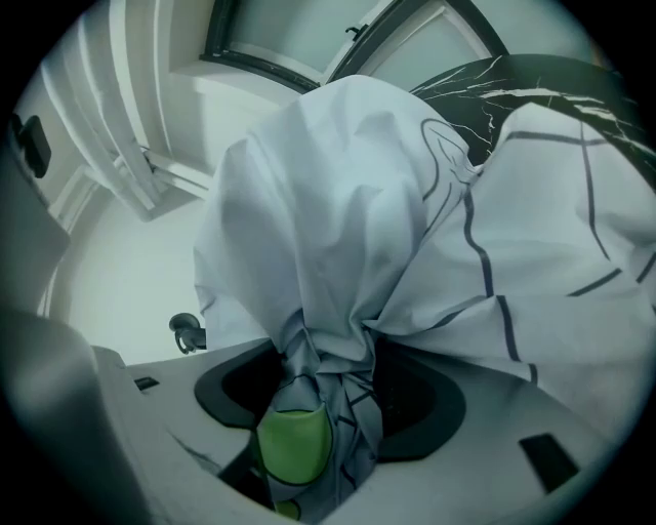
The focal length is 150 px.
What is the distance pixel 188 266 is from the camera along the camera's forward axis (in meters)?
1.03

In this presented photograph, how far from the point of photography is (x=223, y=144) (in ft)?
2.43

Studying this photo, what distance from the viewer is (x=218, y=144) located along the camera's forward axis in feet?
2.42
